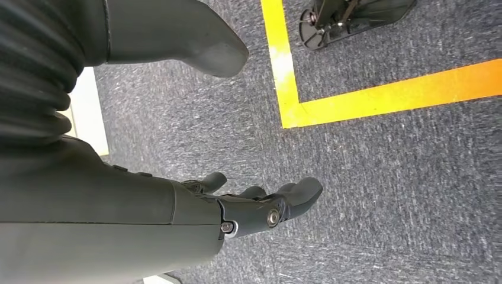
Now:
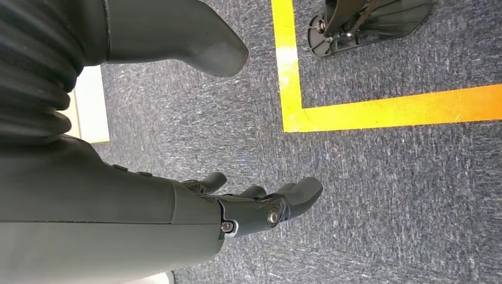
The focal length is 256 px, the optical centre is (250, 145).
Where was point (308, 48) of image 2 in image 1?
[300, 42]
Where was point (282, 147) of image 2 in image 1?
[282, 144]
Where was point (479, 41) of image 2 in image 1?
[470, 19]
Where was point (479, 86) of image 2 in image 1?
[474, 63]
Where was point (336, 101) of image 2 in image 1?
[333, 92]
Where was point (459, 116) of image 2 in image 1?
[456, 96]
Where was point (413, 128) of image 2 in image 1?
[412, 111]
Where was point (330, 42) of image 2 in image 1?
[321, 35]
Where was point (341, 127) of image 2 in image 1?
[340, 118]
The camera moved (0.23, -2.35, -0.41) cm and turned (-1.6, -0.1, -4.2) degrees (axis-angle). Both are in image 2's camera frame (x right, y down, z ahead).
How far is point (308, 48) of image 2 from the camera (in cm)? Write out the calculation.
Same point in image 1: (300, 42)
Lens distortion: small
Corrected for the turn = (300, 42) rotated by (1.6, 0.1, 4.2) degrees = (309, 38)
Disparity in y = 38 - 48 = -10 px
Pixels from centre = 38 - 145 = -107 px
Depth = (focal length * move down - pixels from centre * move ahead) / disparity = (256 * (-2.35) - (-107) * (-0.41)) / (-10) = (-601.6 - 43.87) / (-10) = -645.47 / (-10) = 64.5 cm
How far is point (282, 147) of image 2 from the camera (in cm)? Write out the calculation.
Same point in image 1: (282, 144)
Lens distortion: small
Corrected for the turn = (282, 144) rotated by (1.6, 0.1, 4.2) degrees = (283, 139)
Disparity in y = 139 - 147 = -8 px, too small to triangulate
Depth by eye ~ 72.8 cm
